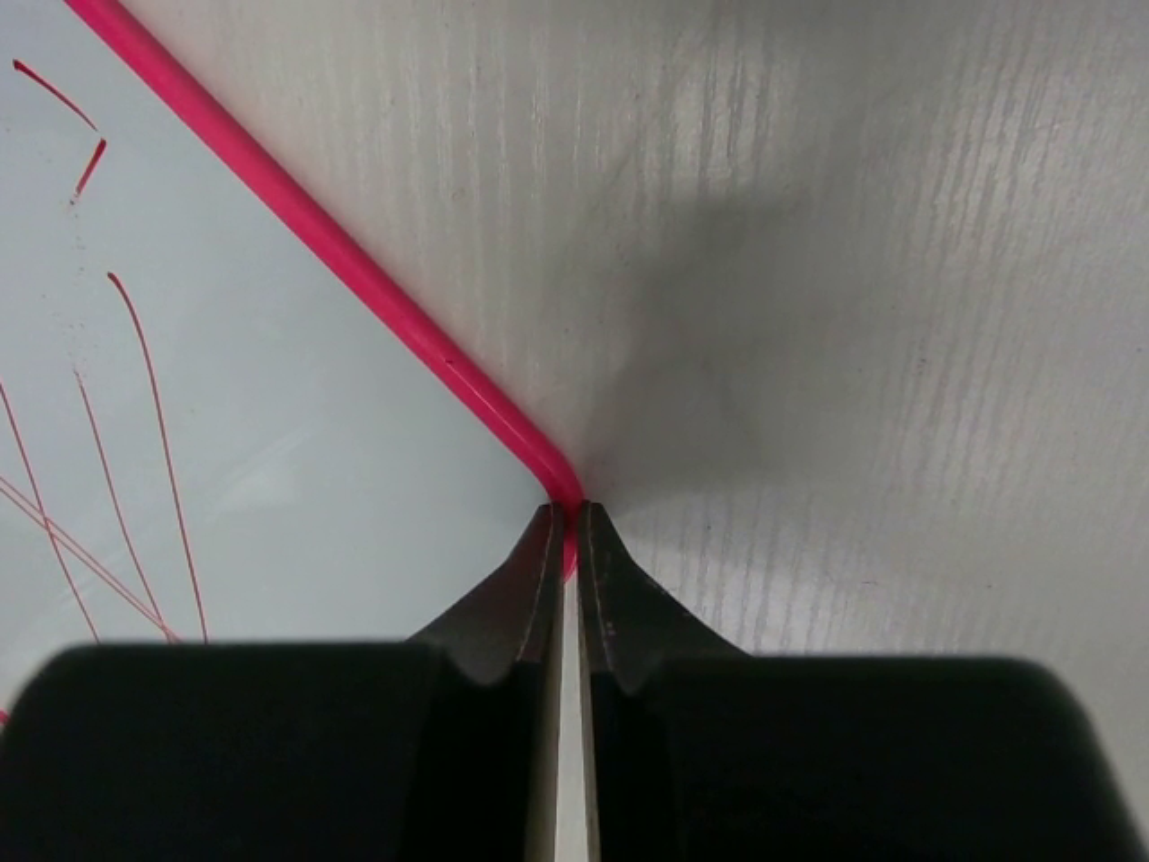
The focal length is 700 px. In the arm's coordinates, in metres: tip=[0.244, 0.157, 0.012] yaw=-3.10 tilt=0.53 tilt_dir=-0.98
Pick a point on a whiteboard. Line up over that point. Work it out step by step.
Whiteboard: at (234, 462)
Going straight down, the gripper lands at: (574, 516)
Error right in the picture ≈ -0.090 m
Error up in the picture ≈ 0.001 m
Picture right, in the arm's axes = (cos(yaw), sin(yaw)) = (cos(-3.10), sin(-3.10)) = (-0.999, -0.042)
Picture up, in the arm's axes = (-sin(yaw), cos(yaw)) = (0.042, -0.999)
Move = error right × picture right + error up × picture up = -0.090 × (-0.999, -0.042) + 0.001 × (0.042, -0.999) = (0.090, 0.003) m
Goal = tip + move = (0.244, 0.157) + (0.090, 0.003) = (0.334, 0.160) m
Distance to move = √(0.090² + 0.003²) = 0.090 m
Lined up already (within 0.02 m)? 0.090 ≥ 0.02, so no
